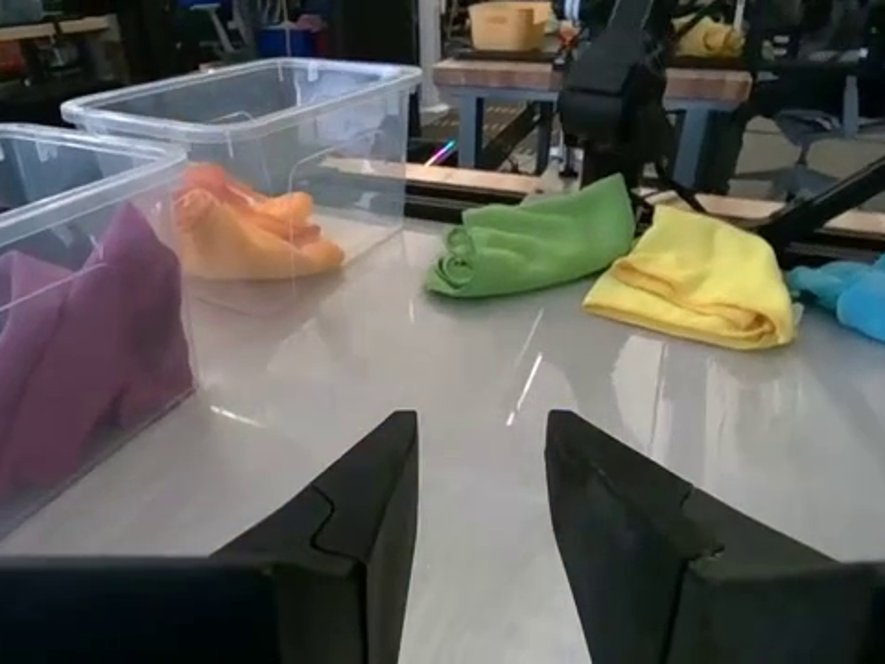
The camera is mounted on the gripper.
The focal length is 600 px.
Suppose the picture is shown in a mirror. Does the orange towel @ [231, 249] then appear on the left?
no
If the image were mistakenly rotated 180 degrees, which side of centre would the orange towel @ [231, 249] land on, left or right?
right
